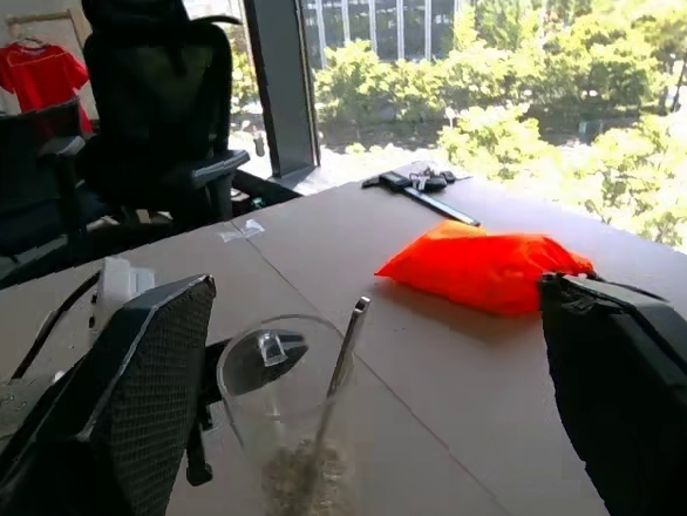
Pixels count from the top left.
The surface at x=415, y=221 lies at a distance from the surface at x=448, y=208 of about 58 millimetres.
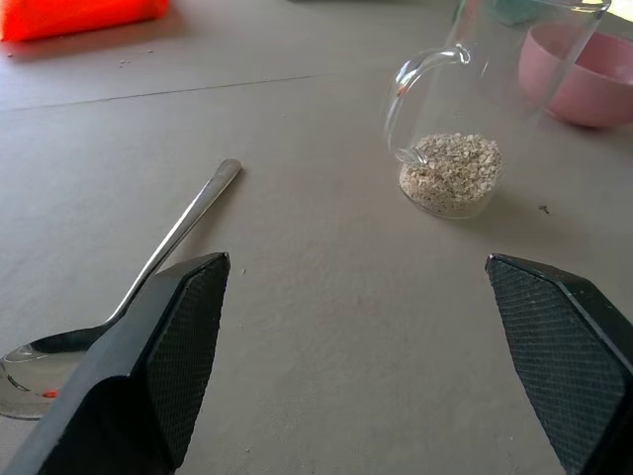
The surface at x=345, y=450 lies at a distance from the surface at x=238, y=140 of about 188 millimetres.
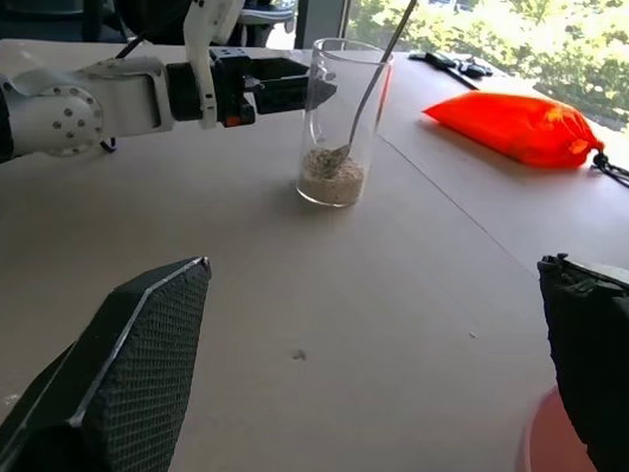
The surface at x=441, y=75 lies at a distance from the surface at x=392, y=152 of about 341 millimetres.
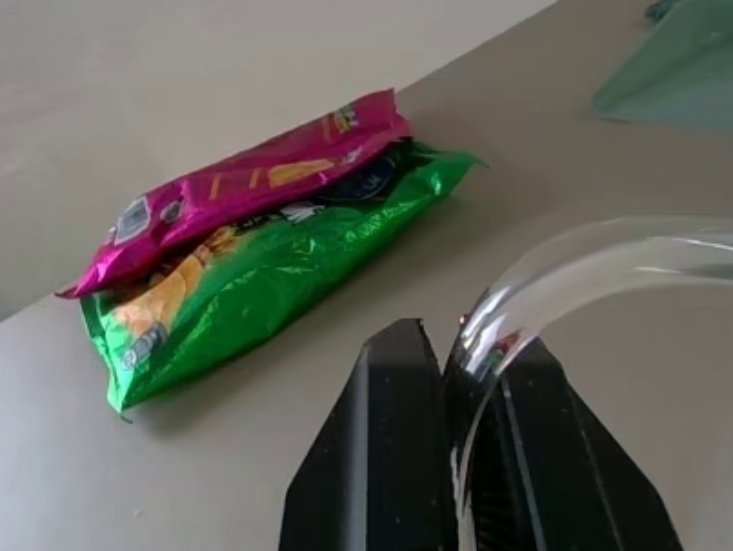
The surface at x=281, y=359 lies at a distance from the surface at x=431, y=362 of about 238 millimetres.
